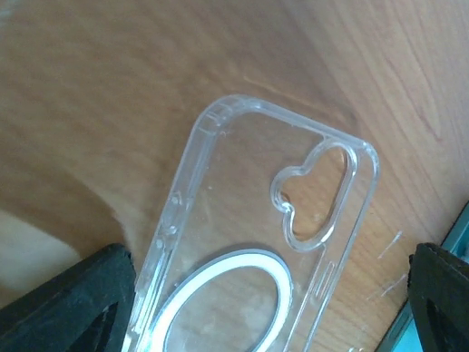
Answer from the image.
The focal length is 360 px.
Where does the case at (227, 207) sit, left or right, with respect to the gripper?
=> Left!
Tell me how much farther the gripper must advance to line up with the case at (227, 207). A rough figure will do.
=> 2 centimetres in the pointing direction.
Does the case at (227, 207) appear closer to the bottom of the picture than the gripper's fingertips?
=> No.
